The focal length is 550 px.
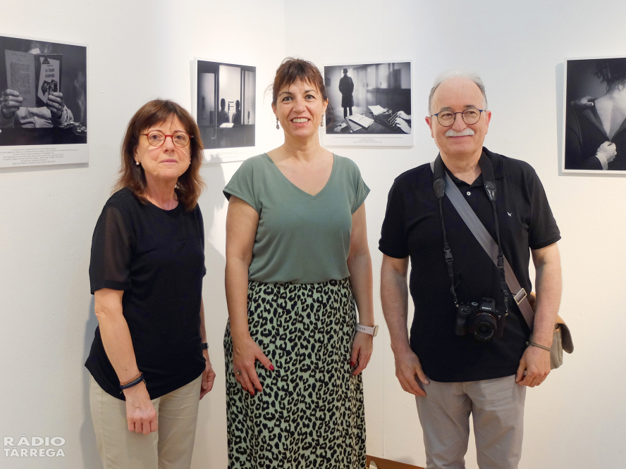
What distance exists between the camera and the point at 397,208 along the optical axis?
7.09ft

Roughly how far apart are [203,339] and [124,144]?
34.2 inches

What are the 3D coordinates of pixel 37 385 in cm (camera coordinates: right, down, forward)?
(-101, 56, 202)

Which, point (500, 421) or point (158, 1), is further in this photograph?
point (158, 1)

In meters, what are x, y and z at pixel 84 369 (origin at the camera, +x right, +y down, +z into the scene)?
(-0.91, 0.54, 2.18)

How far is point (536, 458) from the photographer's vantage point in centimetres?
311

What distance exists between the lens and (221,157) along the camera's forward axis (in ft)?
9.69

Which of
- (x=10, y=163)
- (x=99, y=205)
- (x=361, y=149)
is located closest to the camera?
(x=10, y=163)

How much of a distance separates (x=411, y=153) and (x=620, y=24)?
1.21 metres

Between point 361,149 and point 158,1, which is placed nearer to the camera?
point 158,1

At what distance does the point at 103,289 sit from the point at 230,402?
75cm

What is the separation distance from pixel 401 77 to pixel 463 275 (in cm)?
160

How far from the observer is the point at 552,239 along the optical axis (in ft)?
6.73

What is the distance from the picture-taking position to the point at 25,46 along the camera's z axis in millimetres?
1879

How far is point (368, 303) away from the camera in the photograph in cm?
233

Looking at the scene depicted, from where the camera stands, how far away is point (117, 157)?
2.30m

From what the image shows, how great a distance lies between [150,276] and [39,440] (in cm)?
79

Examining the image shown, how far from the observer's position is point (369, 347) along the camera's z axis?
234 centimetres

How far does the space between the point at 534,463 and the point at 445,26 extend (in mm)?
2520

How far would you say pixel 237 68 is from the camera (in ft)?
9.87

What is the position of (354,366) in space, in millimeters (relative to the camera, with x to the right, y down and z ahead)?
(173, 556, 2309)

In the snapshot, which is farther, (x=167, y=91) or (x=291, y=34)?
(x=291, y=34)

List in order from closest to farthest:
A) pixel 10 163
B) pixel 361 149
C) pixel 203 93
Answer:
1. pixel 10 163
2. pixel 203 93
3. pixel 361 149
